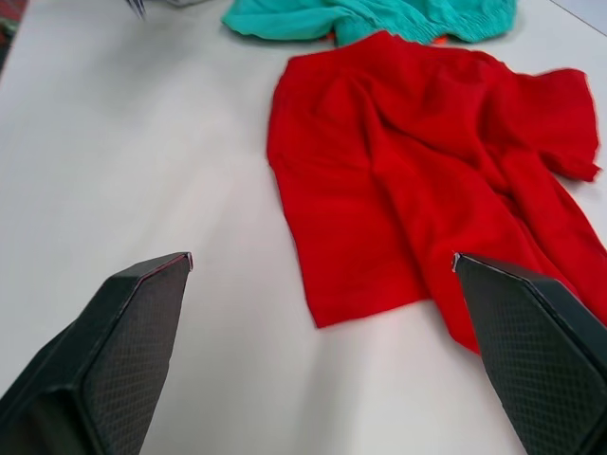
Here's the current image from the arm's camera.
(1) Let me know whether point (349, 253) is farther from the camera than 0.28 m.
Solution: no
